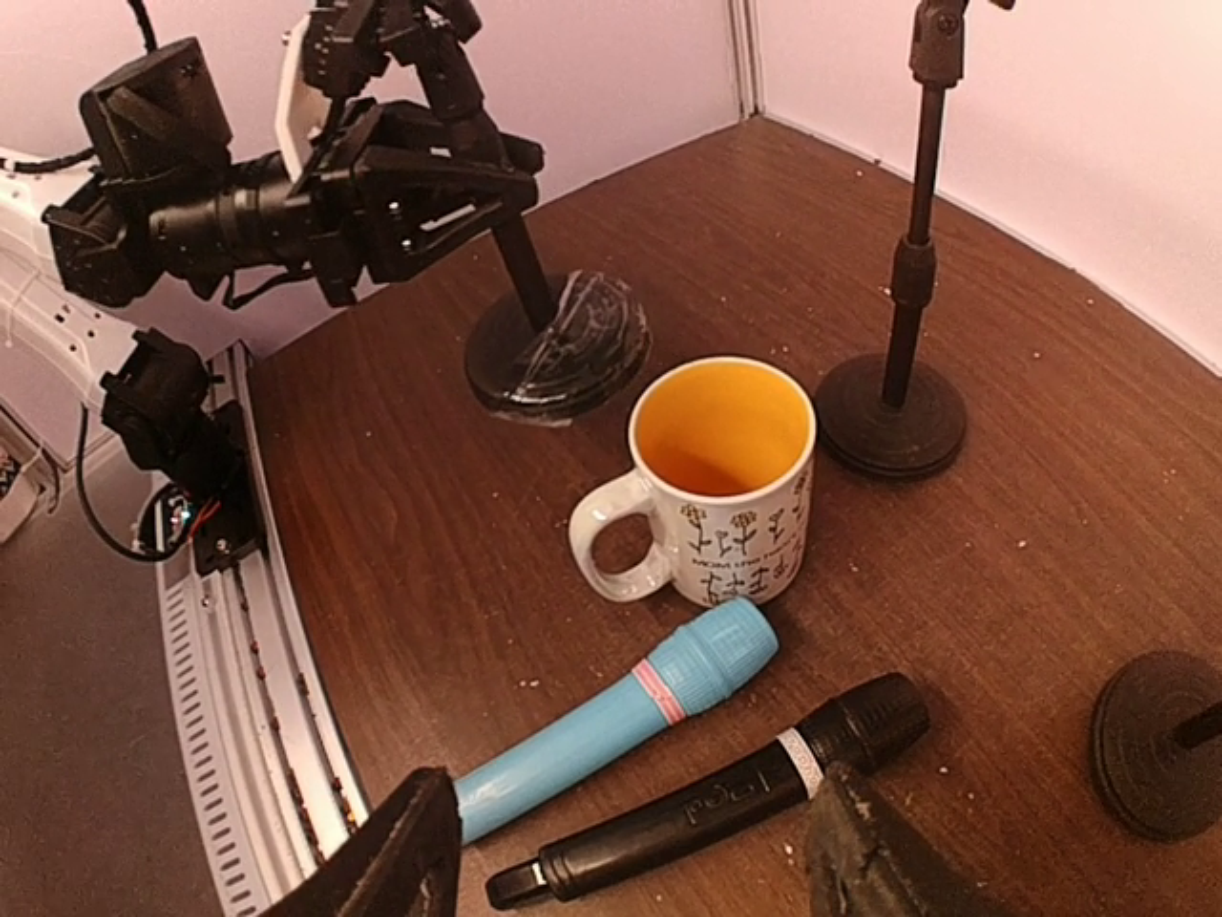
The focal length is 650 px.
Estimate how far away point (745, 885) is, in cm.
26.7
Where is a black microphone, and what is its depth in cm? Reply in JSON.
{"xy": [863, 726], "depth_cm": 26.9}
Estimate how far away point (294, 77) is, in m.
0.21
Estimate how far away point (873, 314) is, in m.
0.49
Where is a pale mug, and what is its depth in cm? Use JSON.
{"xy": [722, 428], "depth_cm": 34.4}
